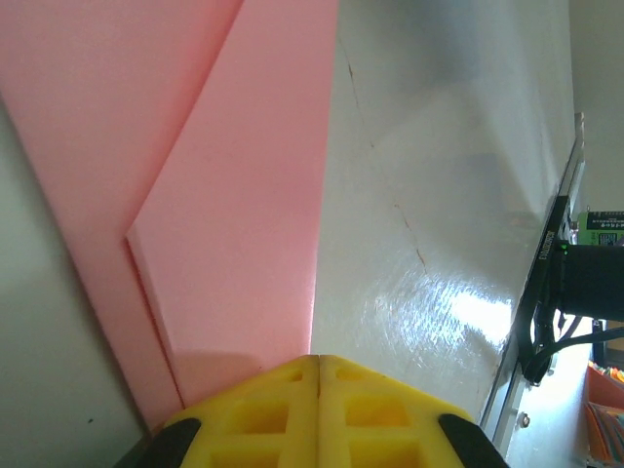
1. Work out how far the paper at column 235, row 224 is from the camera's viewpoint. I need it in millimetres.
81
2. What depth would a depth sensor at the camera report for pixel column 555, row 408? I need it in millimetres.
395
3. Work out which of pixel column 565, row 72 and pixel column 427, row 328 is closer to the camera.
pixel column 427, row 328
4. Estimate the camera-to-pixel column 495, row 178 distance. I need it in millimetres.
225
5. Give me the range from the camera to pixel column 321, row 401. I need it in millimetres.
69
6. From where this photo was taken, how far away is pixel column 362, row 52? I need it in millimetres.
117
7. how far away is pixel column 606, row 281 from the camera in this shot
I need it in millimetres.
293
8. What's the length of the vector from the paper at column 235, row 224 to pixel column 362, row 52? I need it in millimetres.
72
